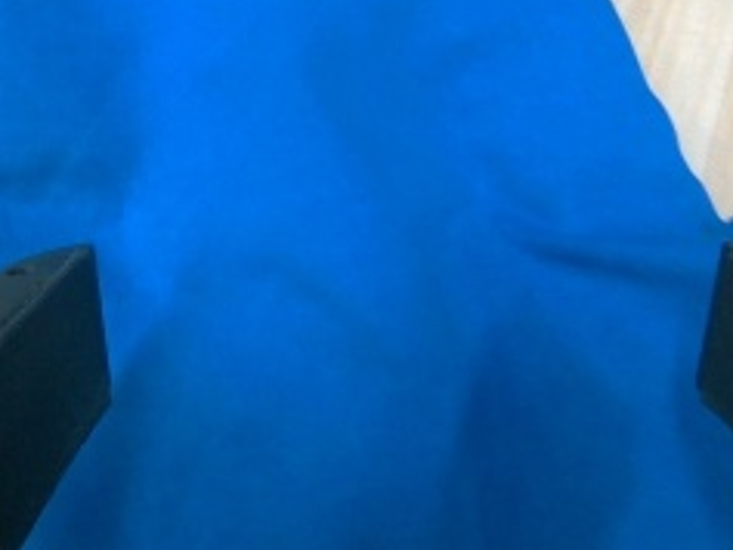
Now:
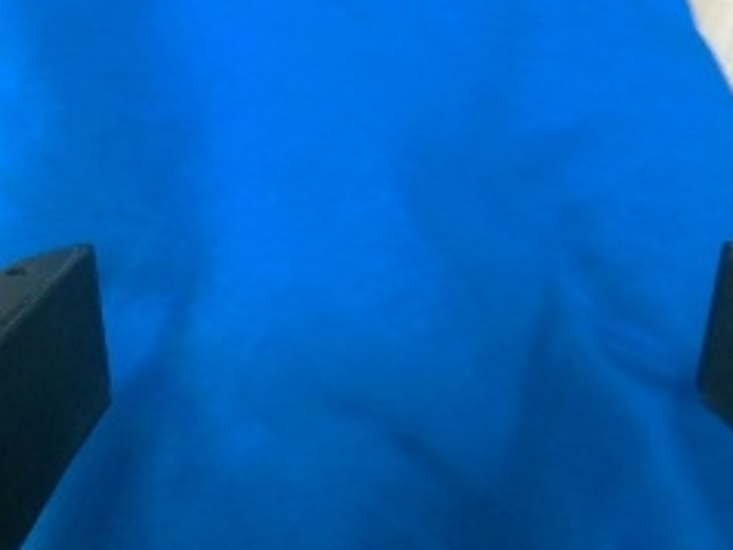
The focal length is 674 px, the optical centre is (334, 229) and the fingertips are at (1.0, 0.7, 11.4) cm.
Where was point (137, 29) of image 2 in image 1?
out of view
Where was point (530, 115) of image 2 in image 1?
[433, 33]
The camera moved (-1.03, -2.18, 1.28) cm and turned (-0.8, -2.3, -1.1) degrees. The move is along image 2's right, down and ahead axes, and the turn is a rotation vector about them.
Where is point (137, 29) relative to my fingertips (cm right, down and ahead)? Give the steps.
In image 1: out of view, so can't triangulate
Estimated depth ~ 13.4 cm
Right of the camera = (x - centre x) * depth / focal length = (137 - 334) * 13.4 / 674 = -3.9 cm
Down from the camera = (y - centre y) * depth / focal length = (29 - 229) * 13.4 / 674 = -4.0 cm
Offset = (right, down, depth) - fingertips = (-3.9, -4.0, 13.4) - (1.0, 0.7, 11.4) = (-4.9, -4.7, 2.0) cm
Between the fingers? no
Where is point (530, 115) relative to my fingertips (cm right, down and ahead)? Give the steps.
In image 1: (433, 33)
Lens distortion: small
With the camera's turn undone = (433, 33) rotated by (0.8, 2.3, 1.1) degrees = (465, 24)
Shift in y = 24 - 115 = -91 px
Pixels from centre = 24 - 229 = -205 px
Depth = (focal length * move down - pixels from centre * move ahead) / shift = (674 * (-2.18) - (-205) * 1.28) / (-91) = (-1469.32 - (-262.4)) / (-91) = -1206.92 / (-91) = 13.3 cm
Right of the camera = (x - centre x) * depth / focal length = (530 - 334) * 13.3 / 674 = 3.9 cm
Down from the camera = (y - centre y) * depth / focal length = (115 - 229) * 13.3 / 674 = -2.2 cm
Offset = (right, down, depth) - fingertips = (3.9, -2.2, 13.3) - (1.0, 0.7, 11.4) = (2.9, -2.9, 1.9) cm
Between the fingers? no
